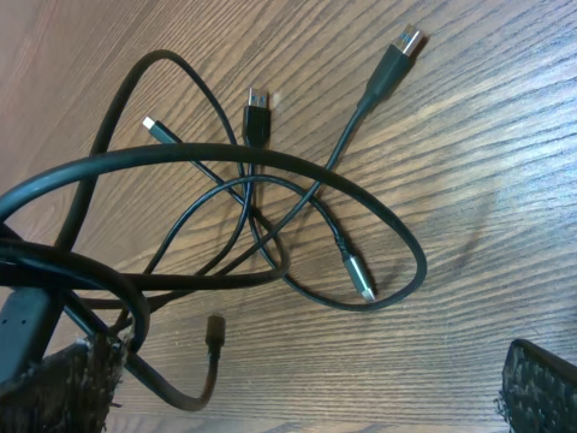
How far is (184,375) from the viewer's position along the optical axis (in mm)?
366

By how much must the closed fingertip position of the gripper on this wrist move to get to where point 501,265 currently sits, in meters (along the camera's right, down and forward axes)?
(0.095, -0.011, 0.083)

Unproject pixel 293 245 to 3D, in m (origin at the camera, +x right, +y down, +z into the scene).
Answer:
(0.004, 0.020, 0.266)

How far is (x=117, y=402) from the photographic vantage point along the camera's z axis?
0.465 m

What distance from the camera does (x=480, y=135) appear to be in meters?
0.181

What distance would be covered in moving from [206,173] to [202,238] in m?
0.055

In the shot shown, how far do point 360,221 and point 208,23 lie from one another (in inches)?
8.02

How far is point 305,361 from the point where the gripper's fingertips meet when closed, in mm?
182

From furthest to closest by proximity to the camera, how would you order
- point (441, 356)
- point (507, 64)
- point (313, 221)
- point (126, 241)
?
point (126, 241), point (313, 221), point (441, 356), point (507, 64)

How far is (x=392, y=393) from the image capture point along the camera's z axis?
222 millimetres

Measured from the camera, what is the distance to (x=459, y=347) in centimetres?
19.4

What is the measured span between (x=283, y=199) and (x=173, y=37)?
18.6 cm

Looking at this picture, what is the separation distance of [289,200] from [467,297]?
0.128m

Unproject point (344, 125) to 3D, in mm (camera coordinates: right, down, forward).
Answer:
(34, -54, 232)

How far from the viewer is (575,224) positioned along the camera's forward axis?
0.517ft

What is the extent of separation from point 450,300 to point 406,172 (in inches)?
2.78

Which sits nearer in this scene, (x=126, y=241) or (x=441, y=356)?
(x=441, y=356)

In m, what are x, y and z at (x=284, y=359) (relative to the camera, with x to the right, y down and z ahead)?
(-0.002, 0.101, 0.279)

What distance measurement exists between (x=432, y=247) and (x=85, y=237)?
430mm

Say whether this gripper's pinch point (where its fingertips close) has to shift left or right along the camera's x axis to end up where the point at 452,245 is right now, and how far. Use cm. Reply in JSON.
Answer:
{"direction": "right", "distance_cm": 7.7}

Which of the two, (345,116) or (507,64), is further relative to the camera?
(345,116)

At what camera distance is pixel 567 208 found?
0.159 meters

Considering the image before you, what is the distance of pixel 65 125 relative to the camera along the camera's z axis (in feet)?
1.669

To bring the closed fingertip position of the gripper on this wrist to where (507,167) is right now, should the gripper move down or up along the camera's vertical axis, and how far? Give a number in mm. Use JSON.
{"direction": "up", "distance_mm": 57}

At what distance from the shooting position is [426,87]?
19.7 centimetres

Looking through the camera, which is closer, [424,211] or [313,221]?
[424,211]

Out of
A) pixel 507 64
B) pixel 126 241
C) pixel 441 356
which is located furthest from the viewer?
pixel 126 241
